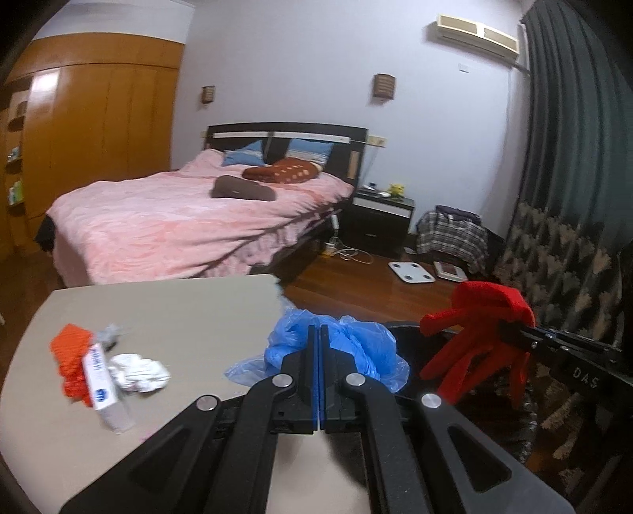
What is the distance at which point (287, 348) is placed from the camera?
119 millimetres

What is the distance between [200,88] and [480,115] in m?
3.198

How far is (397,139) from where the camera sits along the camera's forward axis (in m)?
1.825

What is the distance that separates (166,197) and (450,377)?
127.4 cm

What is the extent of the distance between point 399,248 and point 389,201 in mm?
380

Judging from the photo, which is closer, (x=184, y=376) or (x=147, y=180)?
(x=184, y=376)

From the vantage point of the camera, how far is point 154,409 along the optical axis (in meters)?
0.205

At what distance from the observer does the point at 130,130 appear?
2000mm

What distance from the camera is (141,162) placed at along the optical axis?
237.6cm

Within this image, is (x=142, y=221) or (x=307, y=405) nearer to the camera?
(x=307, y=405)

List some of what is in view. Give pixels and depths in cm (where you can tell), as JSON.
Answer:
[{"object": "pale wall", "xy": [301, 59]}, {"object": "dark nightstand", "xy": [378, 222], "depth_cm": 182.0}, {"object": "bed", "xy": [190, 214], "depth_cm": 77.4}, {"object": "wooden wardrobe", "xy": [99, 131]}]

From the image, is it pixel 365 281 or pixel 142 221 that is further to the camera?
pixel 365 281

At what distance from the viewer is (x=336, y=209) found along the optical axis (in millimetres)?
1794

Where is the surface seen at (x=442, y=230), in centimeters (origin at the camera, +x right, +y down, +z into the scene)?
(100.7, -31.3, 173.6)

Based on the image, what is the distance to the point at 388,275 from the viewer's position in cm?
164.9

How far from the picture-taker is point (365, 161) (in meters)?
2.005

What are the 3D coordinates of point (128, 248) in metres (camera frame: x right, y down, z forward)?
(-0.522, -0.057, 0.526)

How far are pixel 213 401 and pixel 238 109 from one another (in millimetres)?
2958
